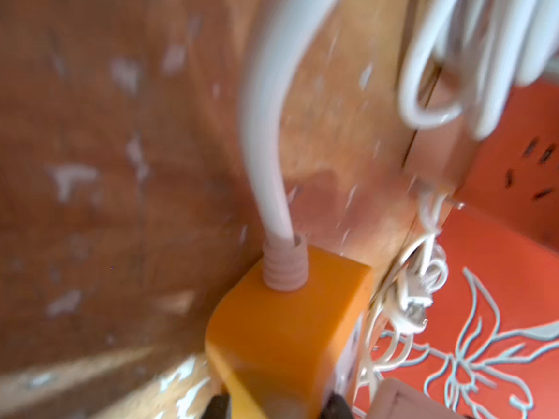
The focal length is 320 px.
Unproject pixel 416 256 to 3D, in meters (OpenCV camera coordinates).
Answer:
(0.142, 0.047, 0.340)

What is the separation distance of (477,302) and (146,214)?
2.148 feet

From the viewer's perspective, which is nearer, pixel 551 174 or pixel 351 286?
pixel 351 286

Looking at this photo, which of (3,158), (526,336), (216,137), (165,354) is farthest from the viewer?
(526,336)

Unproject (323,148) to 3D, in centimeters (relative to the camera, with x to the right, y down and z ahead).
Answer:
(1.4, -1.8, 10.3)

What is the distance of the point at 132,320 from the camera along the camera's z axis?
0.229 feet

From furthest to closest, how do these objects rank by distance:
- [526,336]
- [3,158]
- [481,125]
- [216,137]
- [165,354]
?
1. [526,336]
2. [481,125]
3. [165,354]
4. [216,137]
5. [3,158]

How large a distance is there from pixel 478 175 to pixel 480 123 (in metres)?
0.034

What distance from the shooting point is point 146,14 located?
0.045 metres

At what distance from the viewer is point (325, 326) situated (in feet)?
0.261

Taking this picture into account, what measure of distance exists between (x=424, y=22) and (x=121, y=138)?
10.6cm

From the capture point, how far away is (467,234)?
586mm

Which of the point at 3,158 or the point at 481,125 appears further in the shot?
the point at 481,125

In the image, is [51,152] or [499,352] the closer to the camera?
[51,152]

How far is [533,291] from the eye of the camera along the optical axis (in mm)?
535

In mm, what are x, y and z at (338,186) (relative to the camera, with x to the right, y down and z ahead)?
(23, -8, 127)

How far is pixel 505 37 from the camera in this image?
11.2 centimetres

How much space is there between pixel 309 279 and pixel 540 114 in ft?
0.414

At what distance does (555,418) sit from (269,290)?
2.231 ft

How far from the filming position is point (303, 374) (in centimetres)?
7.2

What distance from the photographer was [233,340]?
0.257 feet

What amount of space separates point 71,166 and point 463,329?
0.683 meters

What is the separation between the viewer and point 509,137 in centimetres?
15.1
